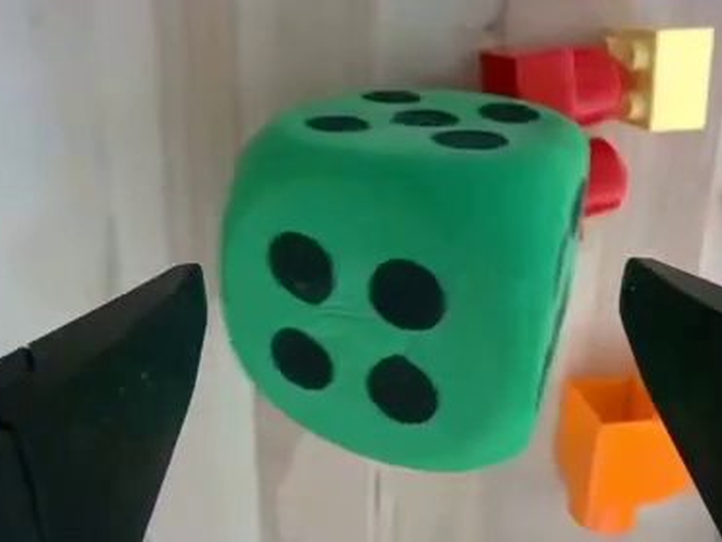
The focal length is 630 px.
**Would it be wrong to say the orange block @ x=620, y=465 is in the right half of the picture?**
no

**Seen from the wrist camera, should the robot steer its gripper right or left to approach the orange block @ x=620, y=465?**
right

